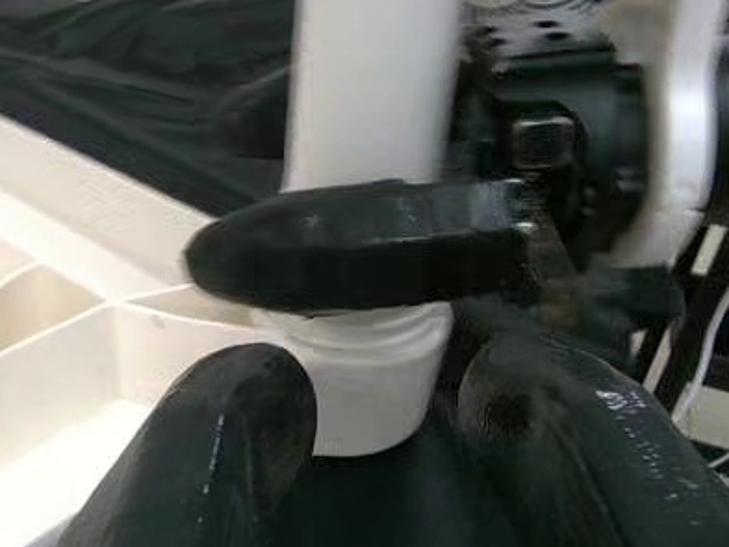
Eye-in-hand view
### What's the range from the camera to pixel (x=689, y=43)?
approximately 6.6 in

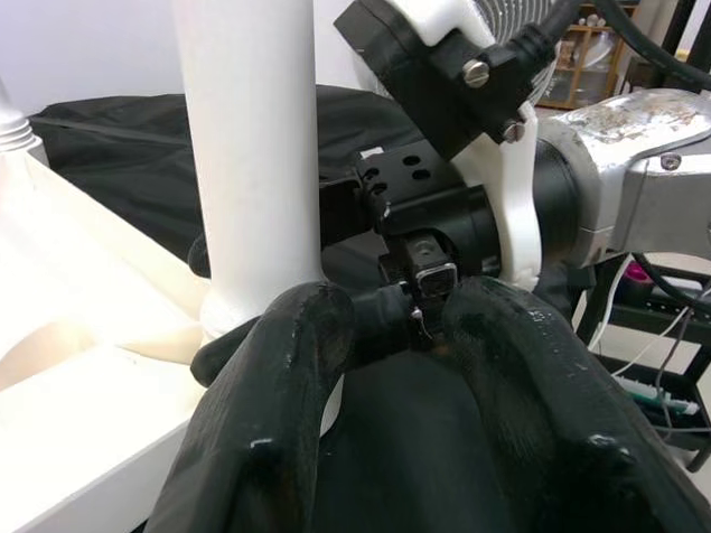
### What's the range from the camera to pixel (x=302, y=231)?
approximately 6.1 in

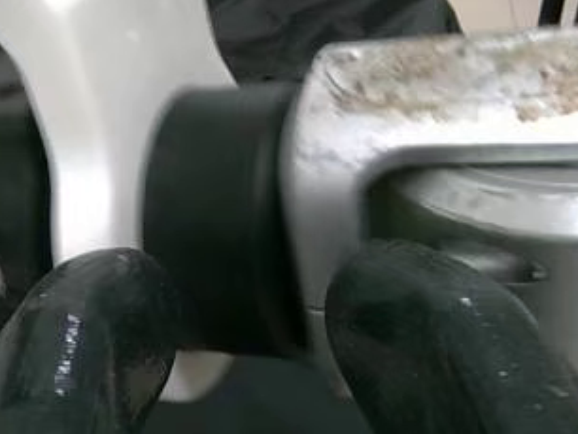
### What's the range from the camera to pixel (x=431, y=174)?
approximately 4.3 in

